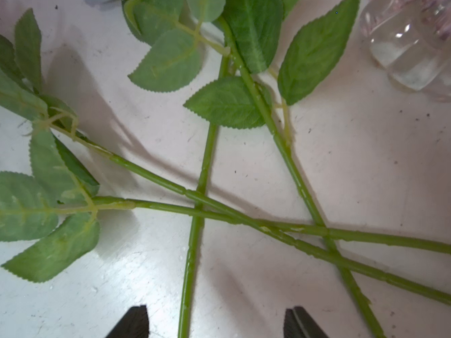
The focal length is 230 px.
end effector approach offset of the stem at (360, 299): 1.0 inches
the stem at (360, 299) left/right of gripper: right
